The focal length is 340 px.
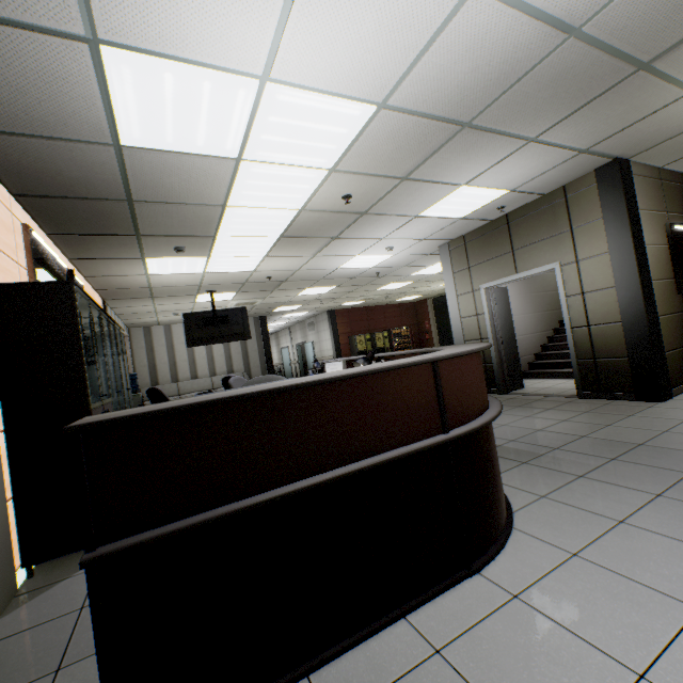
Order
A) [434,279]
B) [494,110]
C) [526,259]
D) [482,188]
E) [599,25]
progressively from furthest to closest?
[434,279], [526,259], [482,188], [494,110], [599,25]

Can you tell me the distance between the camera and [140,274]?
6398 millimetres

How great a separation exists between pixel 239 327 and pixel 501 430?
6278 millimetres

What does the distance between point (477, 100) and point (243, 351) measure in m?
12.4

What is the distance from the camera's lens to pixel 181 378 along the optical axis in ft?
42.1

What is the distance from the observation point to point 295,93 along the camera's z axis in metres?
2.59

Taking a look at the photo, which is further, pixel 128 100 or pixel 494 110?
pixel 494 110

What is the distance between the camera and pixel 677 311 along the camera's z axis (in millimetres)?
4961

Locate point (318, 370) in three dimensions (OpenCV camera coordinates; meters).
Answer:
(-0.36, 0.46, 5.35)

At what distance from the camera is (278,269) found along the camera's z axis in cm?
747

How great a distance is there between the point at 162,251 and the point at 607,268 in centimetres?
661

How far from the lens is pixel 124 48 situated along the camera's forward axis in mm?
2051

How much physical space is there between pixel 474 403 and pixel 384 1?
2434mm

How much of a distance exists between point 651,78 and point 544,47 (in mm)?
1391

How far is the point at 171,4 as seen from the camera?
1.84m

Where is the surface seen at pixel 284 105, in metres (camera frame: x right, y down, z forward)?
(-0.45, -1.86, 2.69)

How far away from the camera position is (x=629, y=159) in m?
4.67

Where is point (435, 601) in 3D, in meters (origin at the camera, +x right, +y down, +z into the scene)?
(0.47, 1.30, 1.71)

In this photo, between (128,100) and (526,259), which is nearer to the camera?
(128,100)

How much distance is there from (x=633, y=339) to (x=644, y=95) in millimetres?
2915

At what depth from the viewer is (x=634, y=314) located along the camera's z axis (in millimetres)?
4605

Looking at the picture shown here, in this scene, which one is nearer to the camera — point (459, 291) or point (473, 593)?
point (473, 593)

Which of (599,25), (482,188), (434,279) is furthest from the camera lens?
(434,279)
